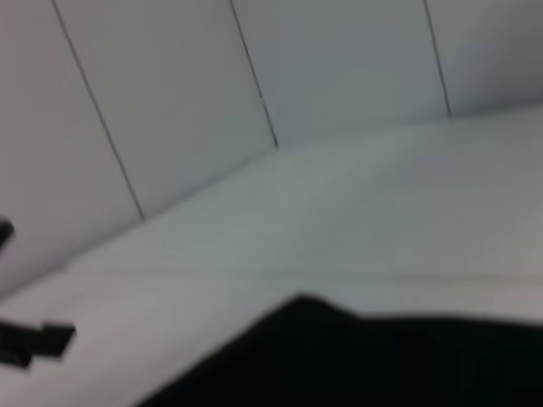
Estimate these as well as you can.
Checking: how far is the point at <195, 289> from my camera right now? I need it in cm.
63.9

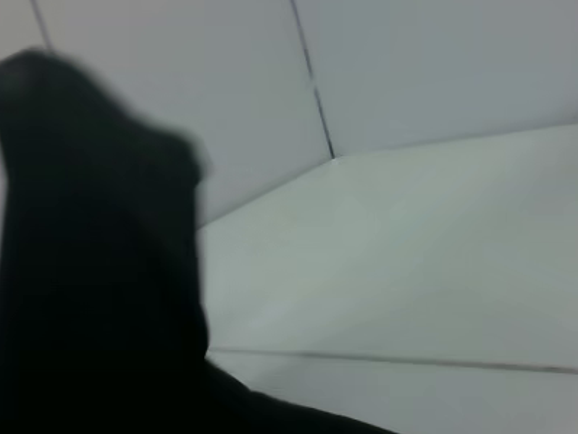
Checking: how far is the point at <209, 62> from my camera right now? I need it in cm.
113.3

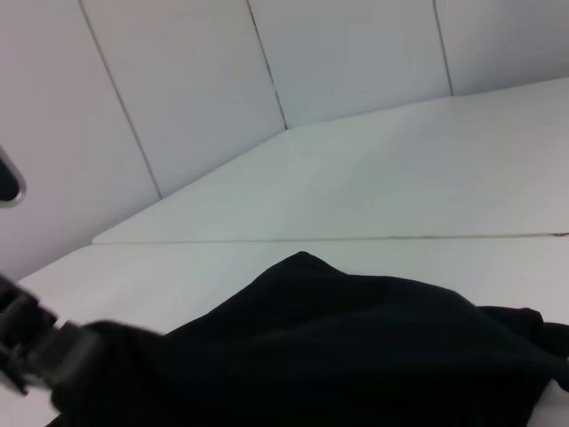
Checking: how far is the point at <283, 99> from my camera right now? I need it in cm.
126.2

